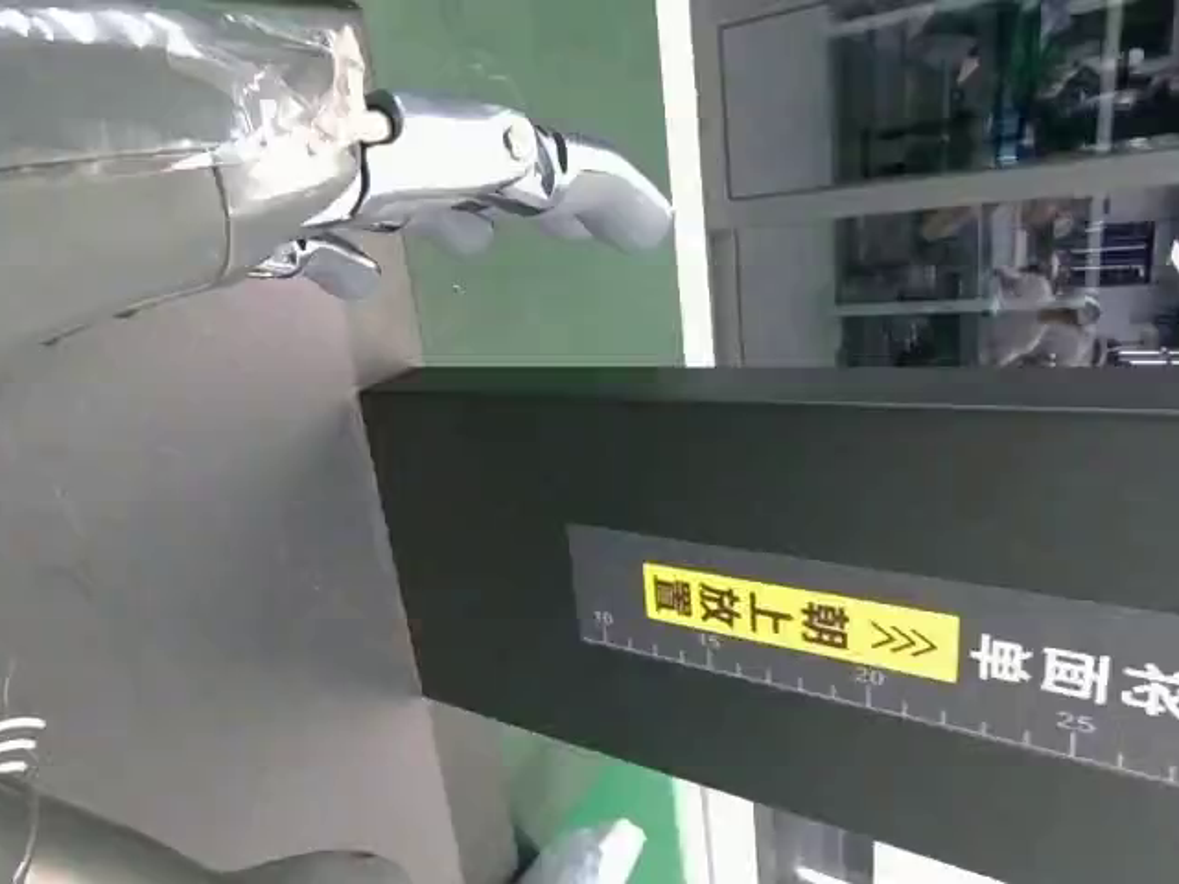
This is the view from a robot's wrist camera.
[request] Measure longest side of the yellow label located at x=870, y=634.
[reply] 0.093 m
[request] Could you estimate how far the yellow label located at x=870, y=634 is from the camera?
[reply] 0.228 m
